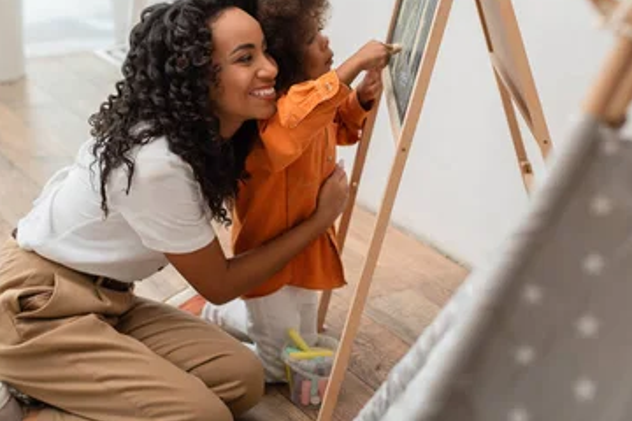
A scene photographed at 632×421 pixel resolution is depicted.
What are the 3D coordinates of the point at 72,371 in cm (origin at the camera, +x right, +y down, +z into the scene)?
(-41, 27, 209)

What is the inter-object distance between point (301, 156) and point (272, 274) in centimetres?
21

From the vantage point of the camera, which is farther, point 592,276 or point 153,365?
point 153,365

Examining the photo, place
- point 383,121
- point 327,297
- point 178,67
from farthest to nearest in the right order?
1. point 383,121
2. point 327,297
3. point 178,67

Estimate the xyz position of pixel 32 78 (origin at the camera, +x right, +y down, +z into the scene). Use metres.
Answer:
(-0.92, -0.43, 4.04)

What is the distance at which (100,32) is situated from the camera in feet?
14.7

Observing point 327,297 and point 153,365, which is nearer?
point 153,365

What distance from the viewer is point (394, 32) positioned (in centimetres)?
224

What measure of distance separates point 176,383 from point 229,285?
0.19m

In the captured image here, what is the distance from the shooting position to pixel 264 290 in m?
2.31

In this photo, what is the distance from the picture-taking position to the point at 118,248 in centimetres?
211

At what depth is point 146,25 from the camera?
80.5 inches

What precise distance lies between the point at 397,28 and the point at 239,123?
0.34 m

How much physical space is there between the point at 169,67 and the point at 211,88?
0.08 meters

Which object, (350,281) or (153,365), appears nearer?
(153,365)

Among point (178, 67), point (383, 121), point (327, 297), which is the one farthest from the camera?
point (383, 121)

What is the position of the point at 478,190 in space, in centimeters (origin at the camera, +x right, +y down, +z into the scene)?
(36, -5, 276)

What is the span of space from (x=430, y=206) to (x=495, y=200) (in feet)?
0.82

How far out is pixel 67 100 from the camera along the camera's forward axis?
383 centimetres

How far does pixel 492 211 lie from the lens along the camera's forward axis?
273 cm

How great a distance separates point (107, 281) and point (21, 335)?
0.18 metres

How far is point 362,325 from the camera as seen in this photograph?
8.41 ft

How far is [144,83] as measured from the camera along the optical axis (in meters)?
2.02
